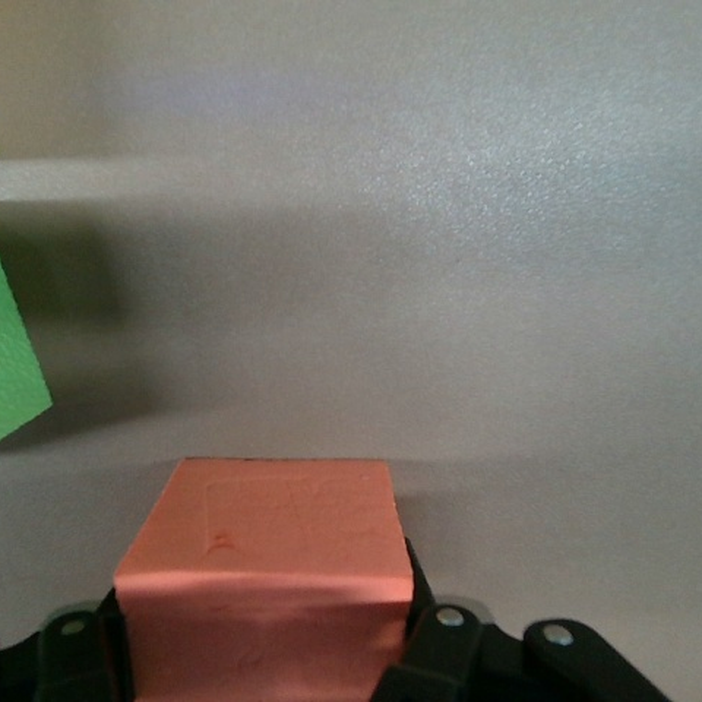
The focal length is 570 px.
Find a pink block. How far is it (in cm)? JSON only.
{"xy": [263, 578], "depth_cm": 11.5}
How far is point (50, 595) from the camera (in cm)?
18.0
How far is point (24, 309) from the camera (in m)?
0.16
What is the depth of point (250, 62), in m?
0.15
